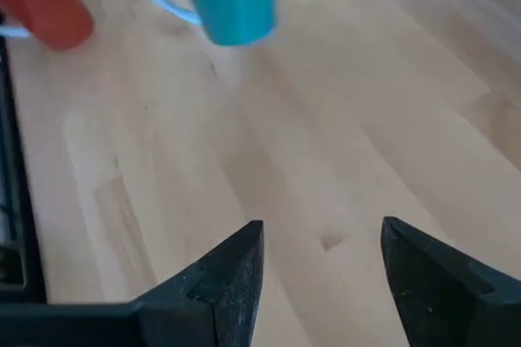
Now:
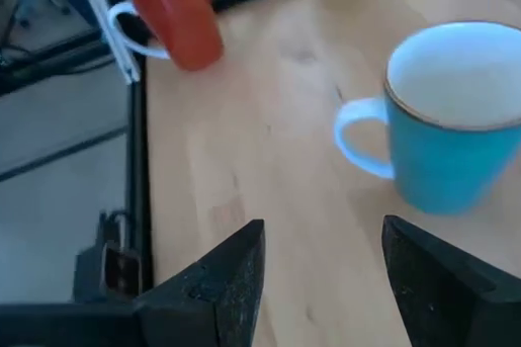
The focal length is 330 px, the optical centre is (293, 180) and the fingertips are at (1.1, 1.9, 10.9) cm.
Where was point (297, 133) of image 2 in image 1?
[176, 108]
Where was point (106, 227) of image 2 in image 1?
out of view
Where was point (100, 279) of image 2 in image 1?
out of view
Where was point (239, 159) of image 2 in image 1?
[119, 139]
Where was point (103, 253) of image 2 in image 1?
out of view
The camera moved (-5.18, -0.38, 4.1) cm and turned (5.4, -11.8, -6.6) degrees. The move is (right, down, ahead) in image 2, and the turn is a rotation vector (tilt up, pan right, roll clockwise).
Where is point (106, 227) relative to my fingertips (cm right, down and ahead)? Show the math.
Same point in image 1: out of view, so can't triangulate
Depth by eye ≈ 29.4 cm
Right of the camera = (x − centre x) × depth / focal length = (106 − 293) × 29.4 / 330 = -16.7 cm
Down from the camera = (y − centre y) × depth / focal length = (227 − 180) × 29.4 / 330 = 4.2 cm
Offset = (right, down, depth) − fingertips = (-16.7, 4.2, 29.4) − (1.1, 1.9, 10.9) = (-17.8, 2.3, 18.5) cm
Is that point where the fingertips would close? no
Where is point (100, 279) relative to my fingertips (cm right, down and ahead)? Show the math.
Same point in image 1: out of view, so can't triangulate
Depth by eye ≈ 24.2 cm
Right of the camera ≈ -14.3 cm
Down from the camera ≈ 7.4 cm
Offset = (right, down, depth) − fingertips = (-14.3, 7.4, 24.2) − (1.1, 1.9, 10.9) = (-15.4, 5.5, 13.3) cm
Is that point where the fingertips would close? no
